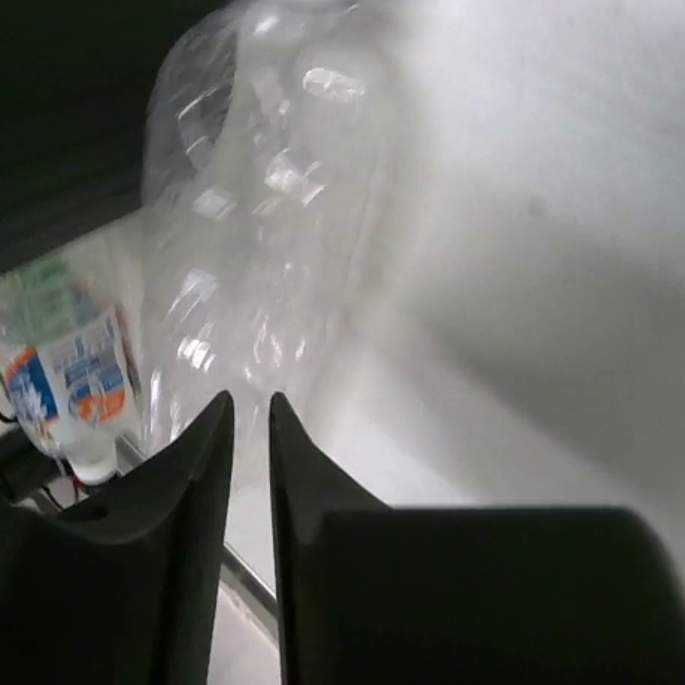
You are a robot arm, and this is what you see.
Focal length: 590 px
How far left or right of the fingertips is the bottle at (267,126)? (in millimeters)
right 3 millimetres

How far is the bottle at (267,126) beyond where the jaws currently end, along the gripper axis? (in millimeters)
88 millimetres

